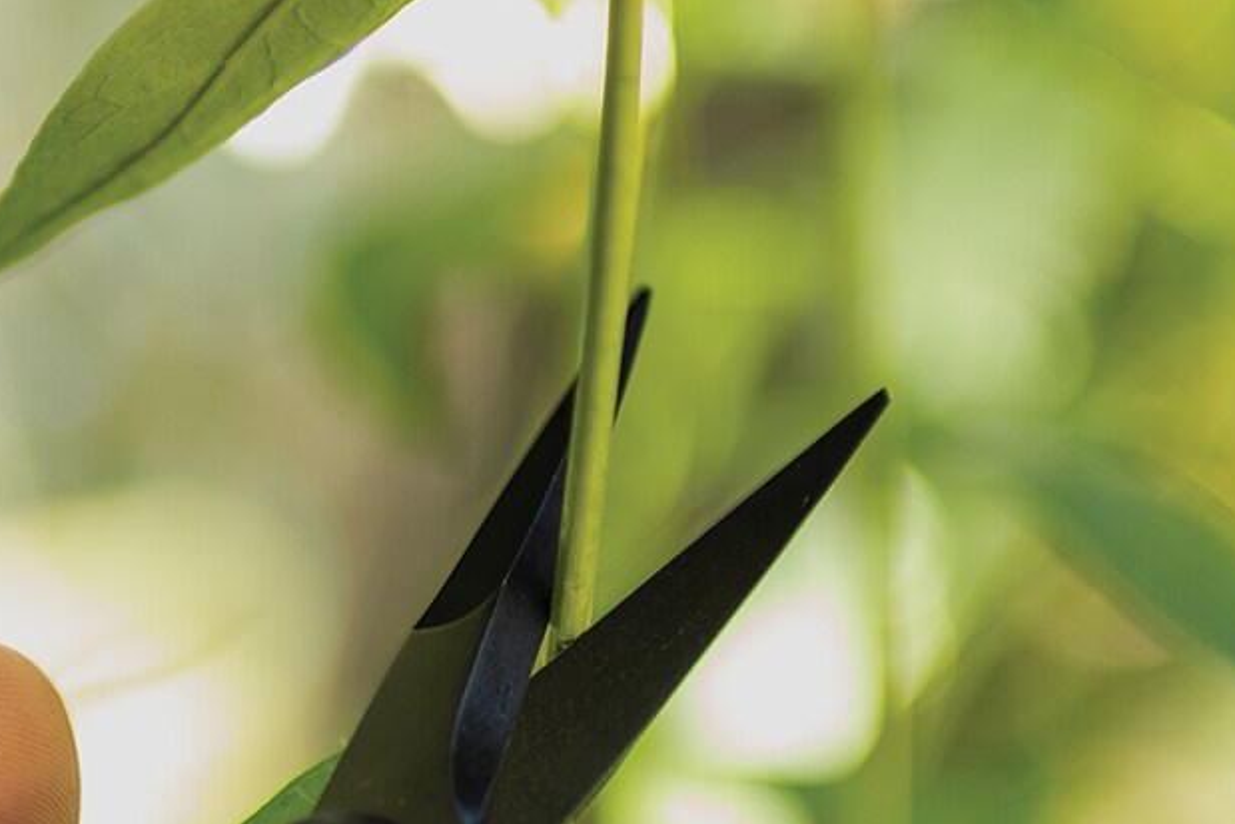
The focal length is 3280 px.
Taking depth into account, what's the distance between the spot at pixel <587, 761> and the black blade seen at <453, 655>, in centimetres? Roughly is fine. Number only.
2

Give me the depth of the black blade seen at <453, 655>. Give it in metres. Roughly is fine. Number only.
0.27

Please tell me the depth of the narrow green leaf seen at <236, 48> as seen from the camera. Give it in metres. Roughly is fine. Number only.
0.25

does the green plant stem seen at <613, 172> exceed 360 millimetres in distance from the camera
no

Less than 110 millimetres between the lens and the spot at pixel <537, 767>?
no

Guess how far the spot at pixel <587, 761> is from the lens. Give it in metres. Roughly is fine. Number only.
0.26

